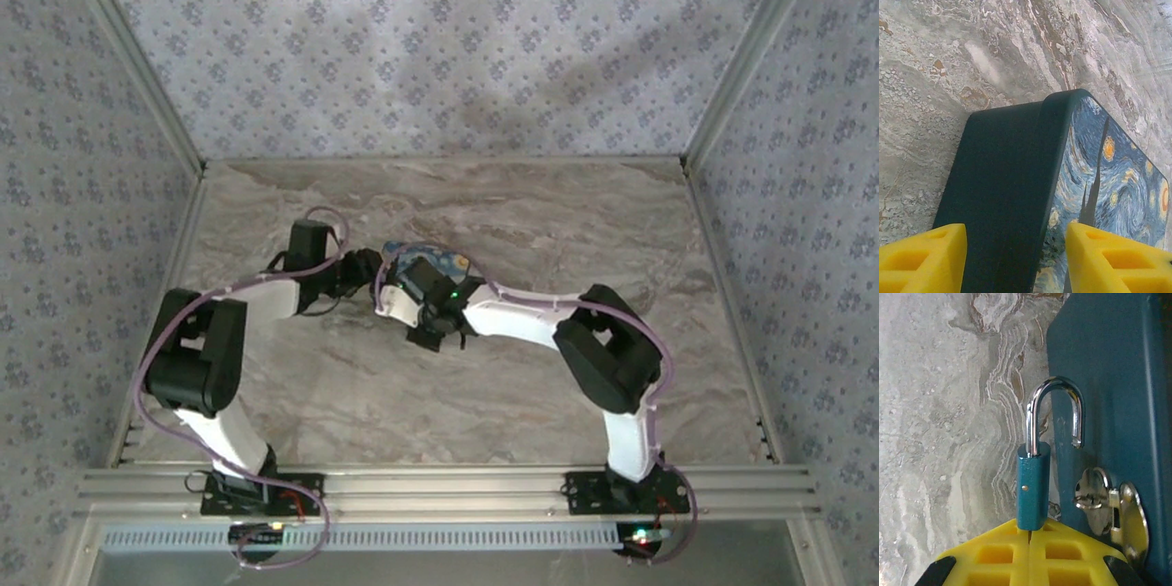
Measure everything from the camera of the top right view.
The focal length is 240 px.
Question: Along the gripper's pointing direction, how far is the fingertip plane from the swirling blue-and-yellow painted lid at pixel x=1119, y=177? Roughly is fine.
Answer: 4 cm.

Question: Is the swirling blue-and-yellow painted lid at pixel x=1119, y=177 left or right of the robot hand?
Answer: Right.

